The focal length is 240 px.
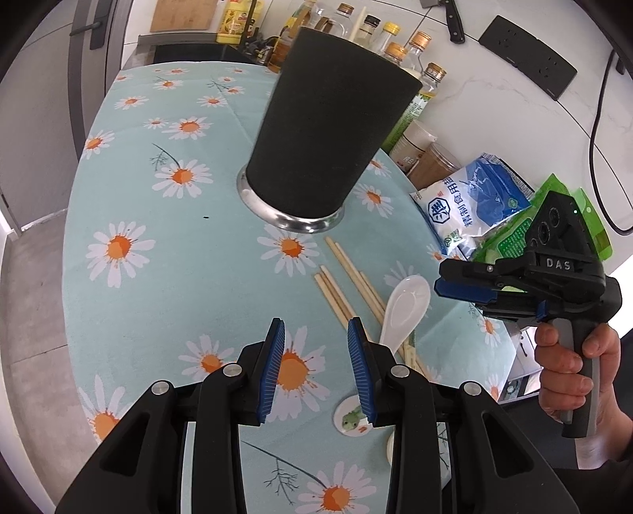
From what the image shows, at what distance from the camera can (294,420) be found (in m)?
0.137

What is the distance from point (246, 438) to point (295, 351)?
71mm

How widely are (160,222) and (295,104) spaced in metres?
0.141

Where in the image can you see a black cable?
(597, 118)

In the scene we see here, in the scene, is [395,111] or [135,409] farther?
[395,111]

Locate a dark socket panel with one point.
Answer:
(526, 59)

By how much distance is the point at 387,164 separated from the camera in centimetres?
38.9

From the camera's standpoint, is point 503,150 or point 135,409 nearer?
point 135,409

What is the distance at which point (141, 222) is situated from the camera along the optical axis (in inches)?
6.42

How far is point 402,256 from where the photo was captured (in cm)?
26.8

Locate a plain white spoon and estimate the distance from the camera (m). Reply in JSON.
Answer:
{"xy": [403, 308], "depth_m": 0.196}

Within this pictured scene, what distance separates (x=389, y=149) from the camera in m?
0.399

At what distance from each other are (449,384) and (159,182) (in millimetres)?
349

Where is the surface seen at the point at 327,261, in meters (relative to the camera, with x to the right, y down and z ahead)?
(0.008, -0.002, 0.220)

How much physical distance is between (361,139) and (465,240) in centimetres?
26.7

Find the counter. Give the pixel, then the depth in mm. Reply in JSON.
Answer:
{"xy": [222, 245], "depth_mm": 185}

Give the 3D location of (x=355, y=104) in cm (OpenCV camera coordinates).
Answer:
(2.4, -10.3, 13.2)

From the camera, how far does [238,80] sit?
1.282 ft

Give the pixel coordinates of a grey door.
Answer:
(91, 51)

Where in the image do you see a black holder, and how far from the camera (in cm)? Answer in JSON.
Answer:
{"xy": [328, 134], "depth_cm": 15.2}

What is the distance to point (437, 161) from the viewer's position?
0.327 metres

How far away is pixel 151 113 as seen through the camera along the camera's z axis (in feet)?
0.783

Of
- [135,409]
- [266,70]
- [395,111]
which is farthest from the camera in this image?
[266,70]
